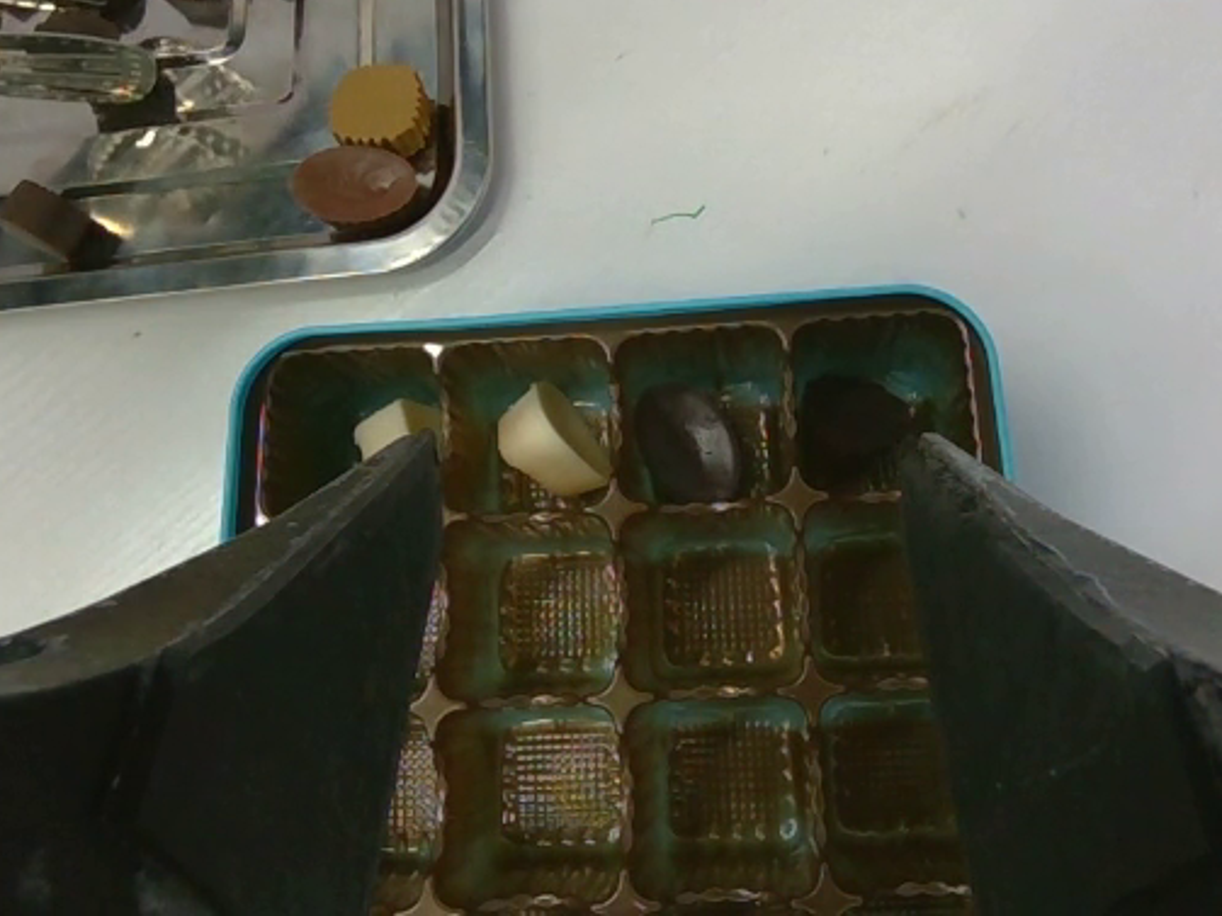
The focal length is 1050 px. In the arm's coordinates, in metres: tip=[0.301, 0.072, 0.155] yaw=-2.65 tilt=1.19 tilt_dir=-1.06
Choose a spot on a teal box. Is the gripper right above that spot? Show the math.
Teal box: at (625, 317)
Spot straight below the gripper: (699, 550)
Offset right in the image ≈ -0.016 m
Offset up in the image ≈ 0.051 m
Image right, in the arm's axes = (cos(yaw), sin(yaw)) = (cos(-2.65), sin(-2.65)) = (-0.882, -0.472)
Image up, in the arm's axes = (-sin(yaw), cos(yaw)) = (0.472, -0.882)
Move = offset right · image right + offset up · image up = -0.016 · (-0.882, -0.472) + 0.051 · (0.472, -0.882) = (0.038, -0.037) m
New position = tip + move = (0.301, 0.072) + (0.038, -0.037) = (0.339, 0.035) m
Length of the move = √(0.038² + (-0.037)²) = 0.053 m
Lined up (within 0.02 m)? 0.053 ≥ 0.02, so no
